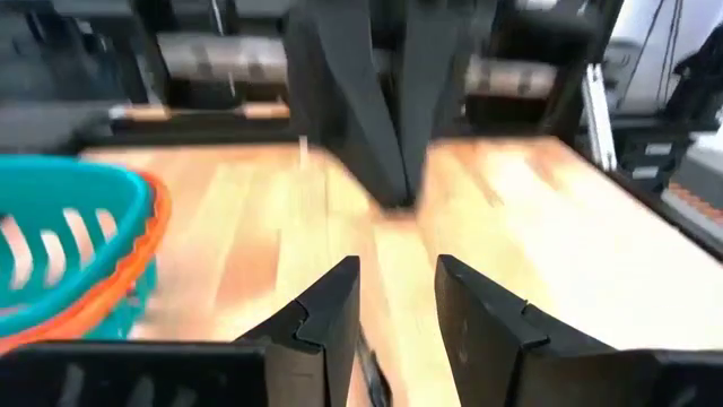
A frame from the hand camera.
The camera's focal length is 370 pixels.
<question>How far should I advance the hand so its fingertips are level with the basket at (51, 185)?</question>
<answer>17 cm</answer>
<question>Where's the basket at (51, 185) relative to the claw, left or right?</question>
<answer>Left</answer>
